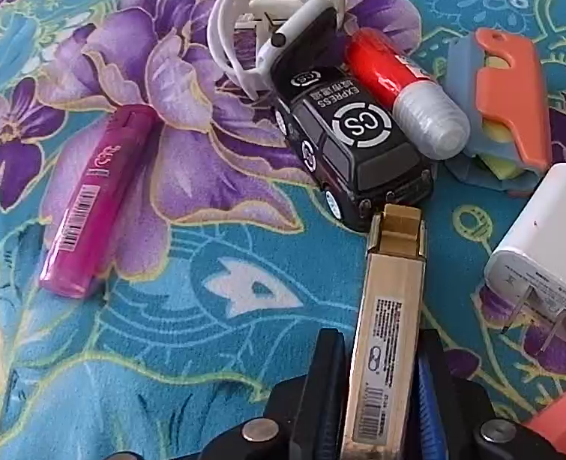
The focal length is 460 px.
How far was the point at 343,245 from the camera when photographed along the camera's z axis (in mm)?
142

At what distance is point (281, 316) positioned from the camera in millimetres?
131

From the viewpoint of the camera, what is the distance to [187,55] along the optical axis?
20.1 centimetres

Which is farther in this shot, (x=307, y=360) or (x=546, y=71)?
(x=546, y=71)

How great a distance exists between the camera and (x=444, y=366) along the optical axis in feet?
0.318

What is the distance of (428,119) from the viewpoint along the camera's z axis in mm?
131

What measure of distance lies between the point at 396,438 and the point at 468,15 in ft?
0.646

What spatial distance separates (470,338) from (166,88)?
156mm

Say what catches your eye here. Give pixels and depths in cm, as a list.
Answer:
- red tube (403, 89): 14.1 cm
- long gold box (383, 345): 10.4 cm
- pink lighter (94, 195): 15.3 cm
- black toy car (357, 150): 13.0 cm
- white watch (268, 22): 16.7 cm

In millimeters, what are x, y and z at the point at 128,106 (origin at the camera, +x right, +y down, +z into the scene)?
(-65, -49, 177)

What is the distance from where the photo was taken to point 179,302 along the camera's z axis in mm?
137

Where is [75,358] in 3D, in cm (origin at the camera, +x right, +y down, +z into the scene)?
(-6.7, 3.9, 13.1)

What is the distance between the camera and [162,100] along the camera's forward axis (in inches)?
7.38

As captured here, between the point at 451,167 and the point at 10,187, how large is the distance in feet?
0.586

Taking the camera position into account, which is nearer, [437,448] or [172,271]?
[437,448]

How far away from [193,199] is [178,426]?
7.6 cm

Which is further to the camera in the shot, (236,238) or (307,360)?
(236,238)

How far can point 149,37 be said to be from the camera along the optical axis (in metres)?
0.211
